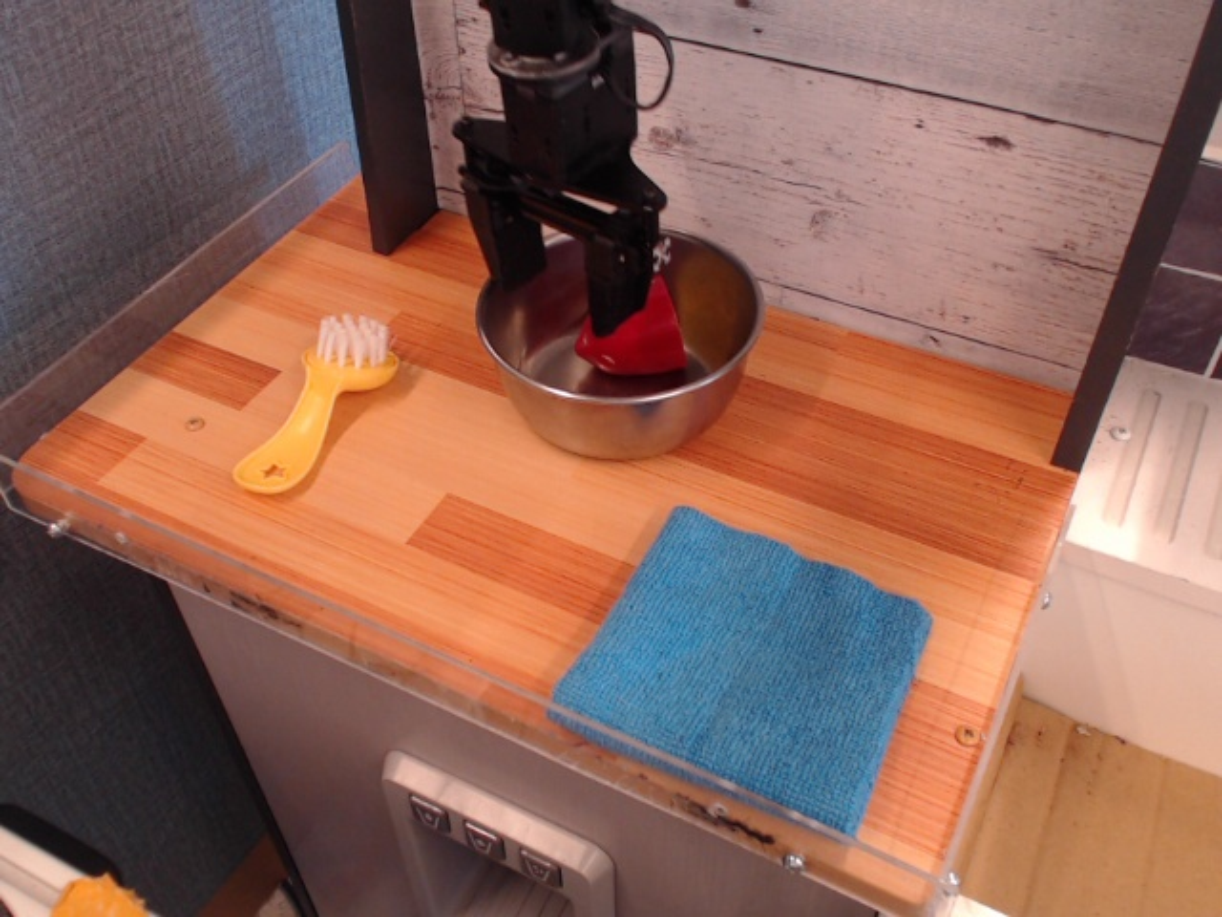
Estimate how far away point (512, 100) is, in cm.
41.7
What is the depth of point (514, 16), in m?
0.390
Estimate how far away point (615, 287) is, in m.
0.439
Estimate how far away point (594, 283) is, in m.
0.444
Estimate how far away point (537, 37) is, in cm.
39.3
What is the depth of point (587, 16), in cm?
39.5
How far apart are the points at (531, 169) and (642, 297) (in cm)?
6.9
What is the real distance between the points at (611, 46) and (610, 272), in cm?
8.0
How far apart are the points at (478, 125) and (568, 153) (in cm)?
5.9
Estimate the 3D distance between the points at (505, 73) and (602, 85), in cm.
3.9
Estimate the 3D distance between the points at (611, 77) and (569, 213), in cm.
5.3
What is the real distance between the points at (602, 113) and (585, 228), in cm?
4.3
